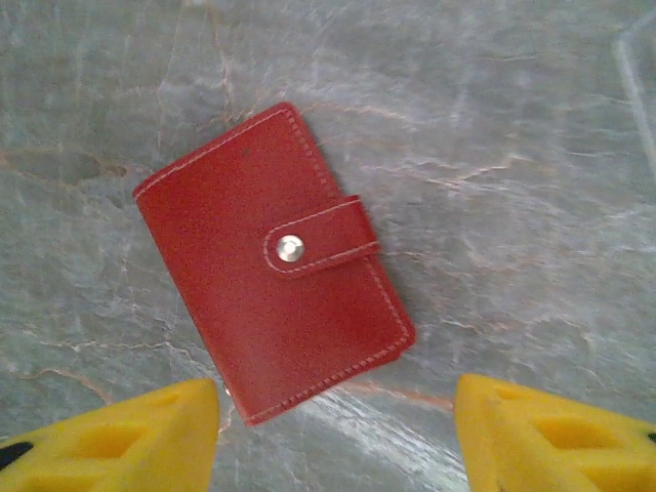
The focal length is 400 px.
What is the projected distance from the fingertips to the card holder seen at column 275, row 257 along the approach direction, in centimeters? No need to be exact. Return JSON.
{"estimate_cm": 6}

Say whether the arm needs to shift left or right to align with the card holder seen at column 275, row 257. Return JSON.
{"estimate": "left"}

